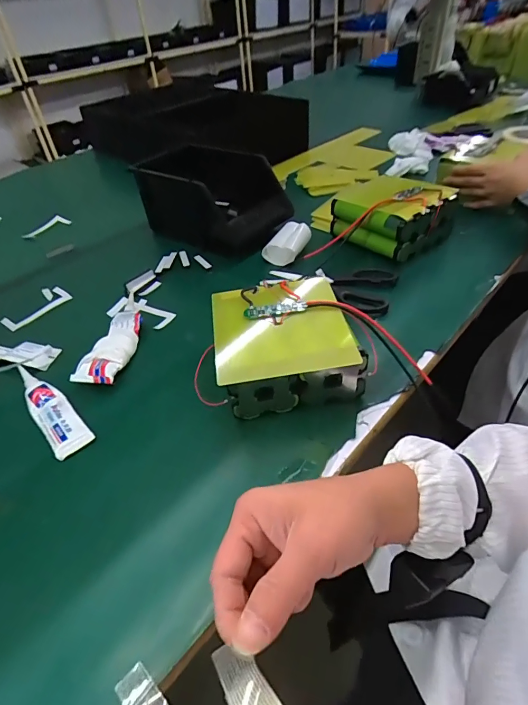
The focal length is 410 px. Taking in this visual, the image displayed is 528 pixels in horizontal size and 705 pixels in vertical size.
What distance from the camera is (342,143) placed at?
1004 mm

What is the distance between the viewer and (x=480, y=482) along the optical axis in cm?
29.4

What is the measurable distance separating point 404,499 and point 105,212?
1.263 meters

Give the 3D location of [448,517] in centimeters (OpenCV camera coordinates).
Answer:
(12.2, 10.9, 27.0)

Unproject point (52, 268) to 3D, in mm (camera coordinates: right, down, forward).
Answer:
(-347, -137, 666)

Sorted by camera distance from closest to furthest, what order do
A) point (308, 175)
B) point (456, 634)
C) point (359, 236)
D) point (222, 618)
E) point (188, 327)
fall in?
point (222, 618), point (456, 634), point (188, 327), point (359, 236), point (308, 175)

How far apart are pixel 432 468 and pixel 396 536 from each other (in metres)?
0.052

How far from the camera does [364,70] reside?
1502mm

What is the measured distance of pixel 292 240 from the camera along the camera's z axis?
623 millimetres

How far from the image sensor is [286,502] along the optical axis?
24.6 centimetres

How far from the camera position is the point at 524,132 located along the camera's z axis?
95.7cm

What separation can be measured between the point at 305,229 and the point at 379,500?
1.577ft

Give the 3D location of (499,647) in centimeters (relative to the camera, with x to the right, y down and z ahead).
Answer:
(16.2, 20.2, 27.9)

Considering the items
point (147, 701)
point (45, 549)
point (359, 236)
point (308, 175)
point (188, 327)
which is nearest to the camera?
point (147, 701)

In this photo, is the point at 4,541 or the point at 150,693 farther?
the point at 4,541

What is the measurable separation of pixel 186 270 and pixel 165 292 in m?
0.060

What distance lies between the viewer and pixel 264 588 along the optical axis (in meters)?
0.215

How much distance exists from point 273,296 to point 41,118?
258.7 centimetres

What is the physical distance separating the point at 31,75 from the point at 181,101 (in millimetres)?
1535

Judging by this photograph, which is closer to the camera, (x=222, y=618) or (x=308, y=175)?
(x=222, y=618)

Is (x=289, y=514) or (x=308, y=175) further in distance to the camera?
(x=308, y=175)

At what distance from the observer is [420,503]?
0.271 metres

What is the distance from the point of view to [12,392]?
465 mm
